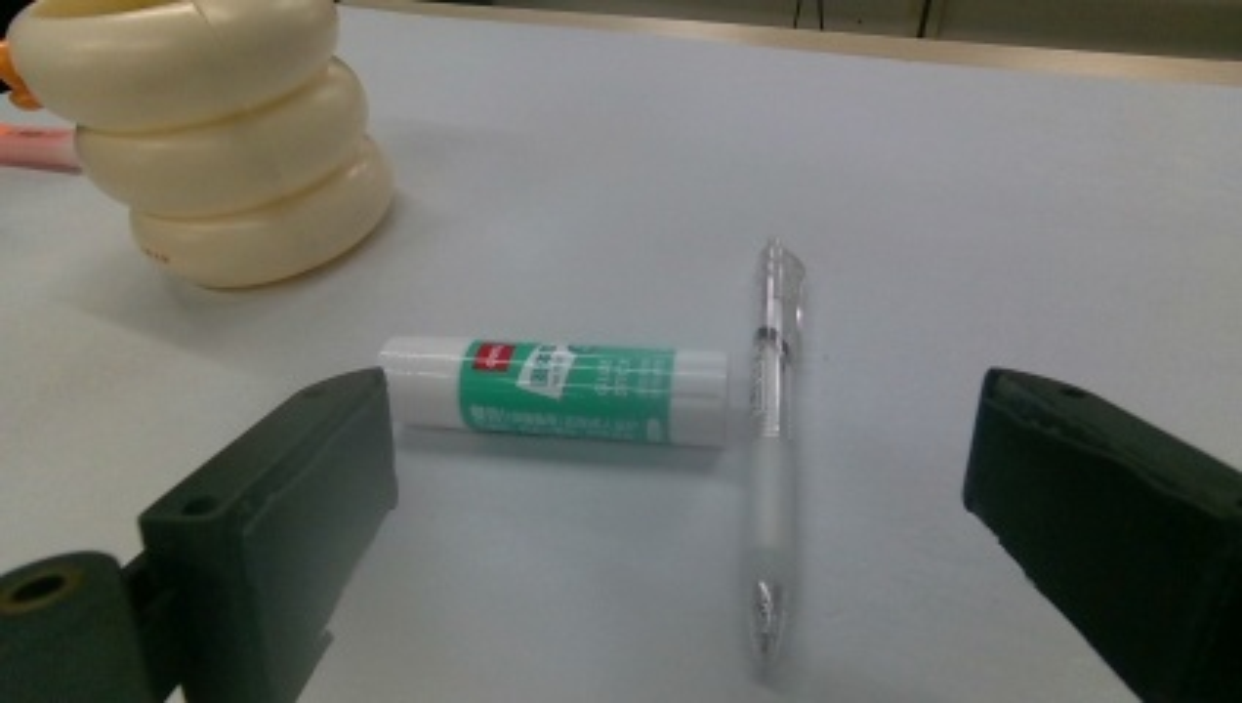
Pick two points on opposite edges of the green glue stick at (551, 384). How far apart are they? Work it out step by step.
Actual size: about 2.4 cm
Edges: (549, 435), (554, 344)
Size in pixels = sqrt((554 - 549)^2 + (435 - 344)^2) = 91 px
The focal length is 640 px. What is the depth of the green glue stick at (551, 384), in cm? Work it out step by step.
Depth = focal length * actual size / size in pixels = 640 * 2.4 / 91 = 16.9 cm
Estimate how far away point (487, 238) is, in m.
0.260
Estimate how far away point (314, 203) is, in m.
0.238
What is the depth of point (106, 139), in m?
0.206
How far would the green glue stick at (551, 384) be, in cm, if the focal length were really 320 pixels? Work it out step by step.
Depth = focal length * actual size / size in pixels = 320 * 2.4 / 91 = 8.4 cm
